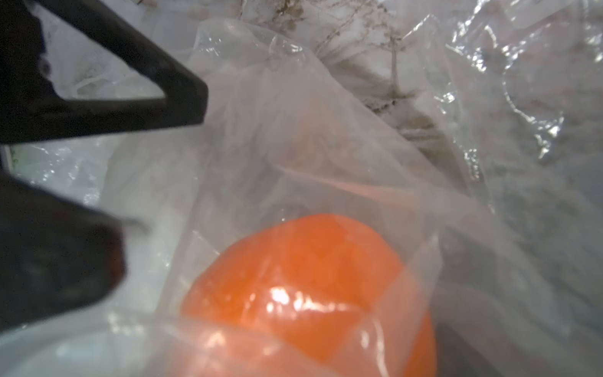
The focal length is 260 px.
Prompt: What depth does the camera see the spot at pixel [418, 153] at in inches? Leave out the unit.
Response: 4.5

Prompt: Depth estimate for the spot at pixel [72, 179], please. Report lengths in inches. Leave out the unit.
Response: 7.9

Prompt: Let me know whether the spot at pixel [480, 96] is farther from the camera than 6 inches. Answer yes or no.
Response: No

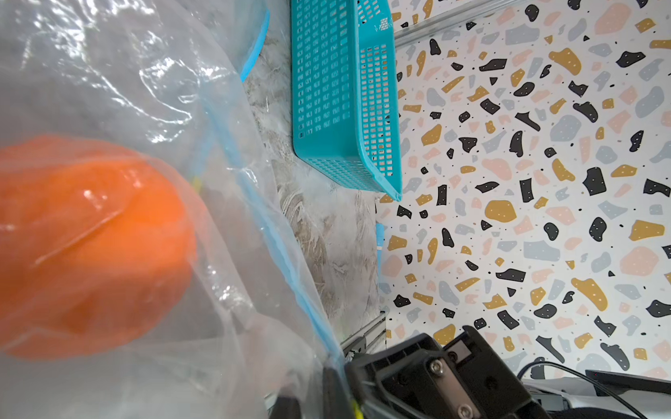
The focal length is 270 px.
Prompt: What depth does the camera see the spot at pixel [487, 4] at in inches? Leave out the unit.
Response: 28.8

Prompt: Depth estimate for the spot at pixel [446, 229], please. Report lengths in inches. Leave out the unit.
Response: 29.2

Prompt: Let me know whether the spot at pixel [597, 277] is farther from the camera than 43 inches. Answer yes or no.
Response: No

